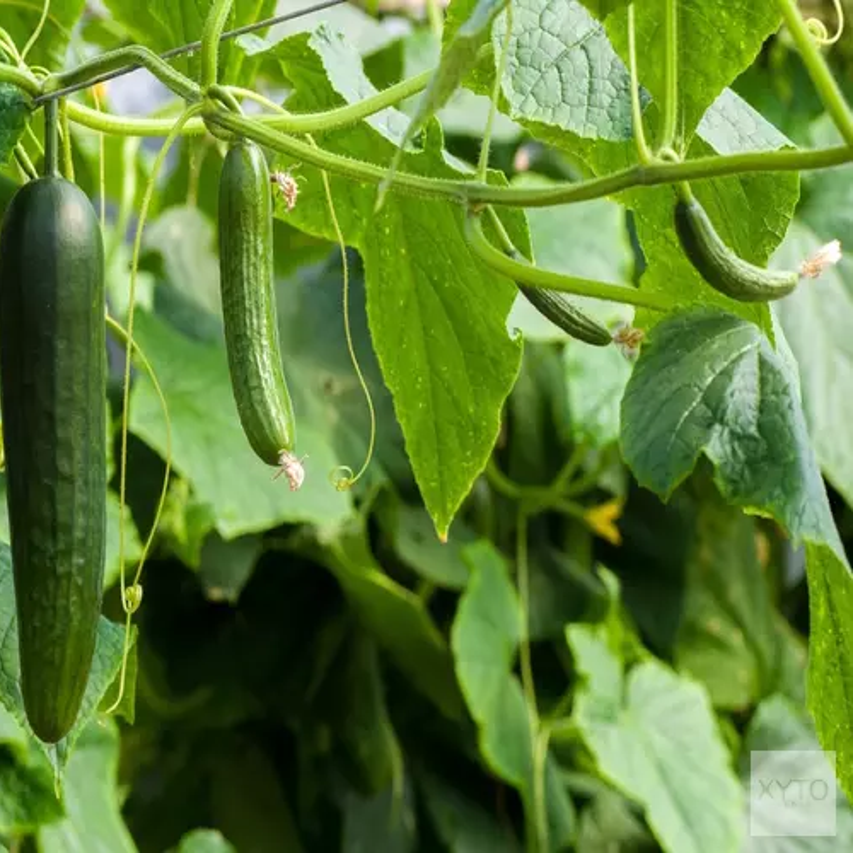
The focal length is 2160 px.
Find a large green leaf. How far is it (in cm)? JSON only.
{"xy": [413, 285], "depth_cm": 132.2}
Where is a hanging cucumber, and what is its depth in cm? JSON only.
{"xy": [53, 437], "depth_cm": 103.4}
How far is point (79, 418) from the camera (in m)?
1.04
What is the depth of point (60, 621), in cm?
104.0
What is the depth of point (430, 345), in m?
1.32
